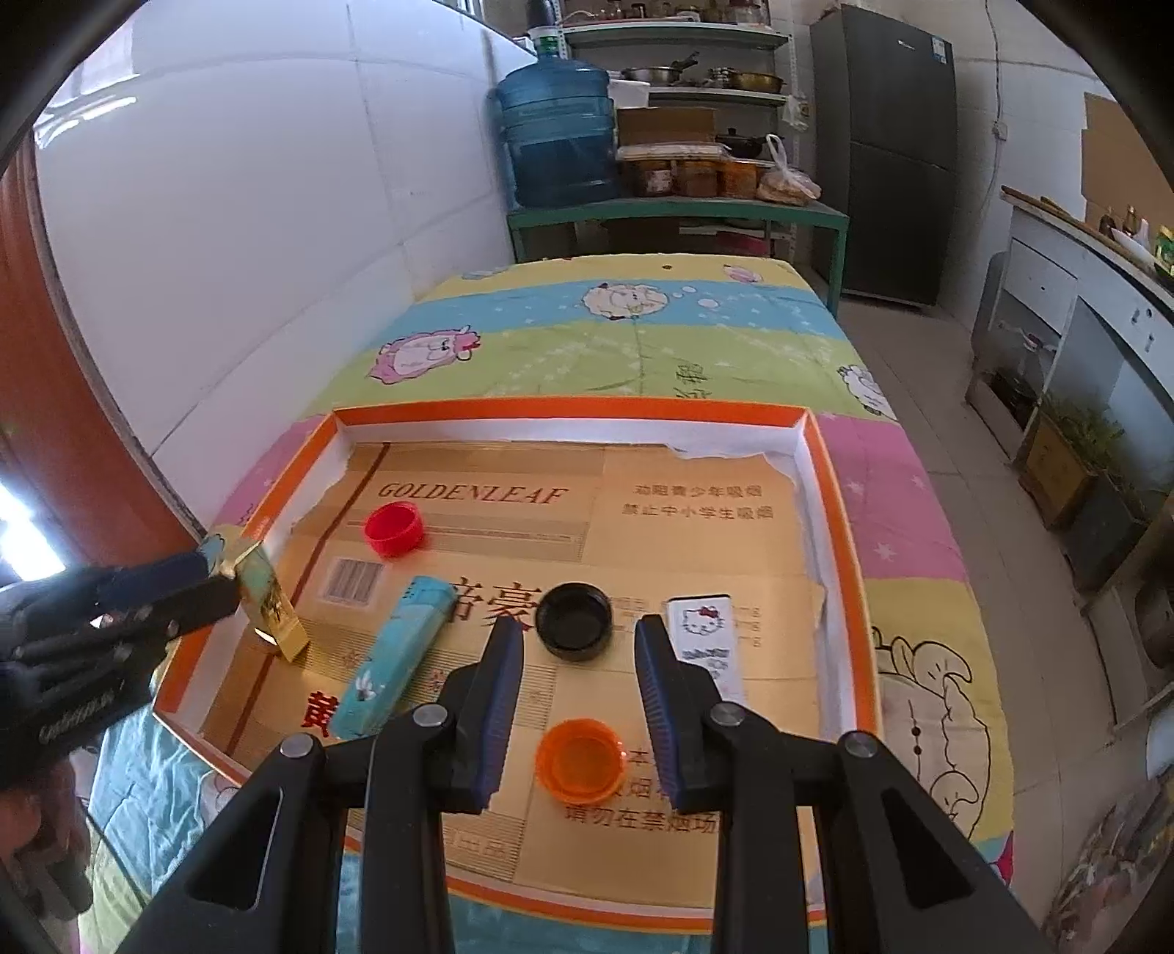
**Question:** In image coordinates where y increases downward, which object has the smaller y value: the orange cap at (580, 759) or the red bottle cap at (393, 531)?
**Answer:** the red bottle cap

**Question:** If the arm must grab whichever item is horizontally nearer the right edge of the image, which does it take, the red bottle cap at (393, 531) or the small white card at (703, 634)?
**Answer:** the small white card

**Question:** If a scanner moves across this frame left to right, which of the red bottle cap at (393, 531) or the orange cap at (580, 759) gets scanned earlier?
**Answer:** the red bottle cap

